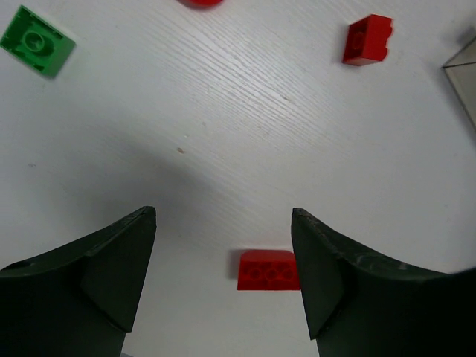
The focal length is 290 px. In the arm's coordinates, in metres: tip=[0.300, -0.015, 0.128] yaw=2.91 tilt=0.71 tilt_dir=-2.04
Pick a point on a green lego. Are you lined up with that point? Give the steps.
Green lego: pixel (30, 39)
Spot straight below the gripper: (200, 175)
Offset right in the picture ≈ -0.119 m
Offset up in the picture ≈ 0.103 m
Picture right, in the arm's axes = (cos(yaw), sin(yaw)) = (cos(2.91), sin(2.91)) = (-0.973, 0.230)
Picture up, in the arm's axes = (-sin(yaw), cos(yaw)) = (-0.230, -0.973)
Move = offset right × picture right + offset up × picture up = -0.119 × (-0.973, 0.230) + 0.103 × (-0.230, -0.973) = (0.092, -0.128) m
Target = tip + move = (0.300, -0.015) + (0.092, -0.128) = (0.392, -0.143) m
Distance to move = √(0.092² + (-0.128)²) = 0.158 m
Lined up (within 0.02 m)? 0.158 ≥ 0.02, so no
